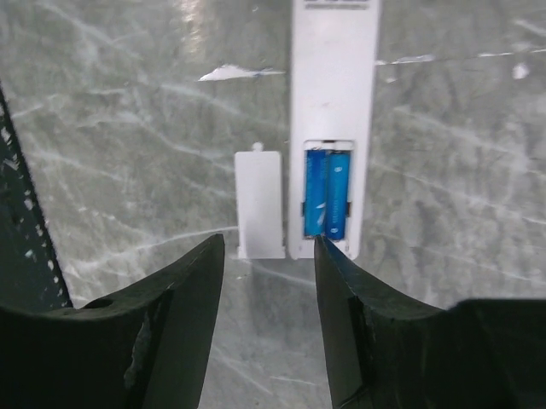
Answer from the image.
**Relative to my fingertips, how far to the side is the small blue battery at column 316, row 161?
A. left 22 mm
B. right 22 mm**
B

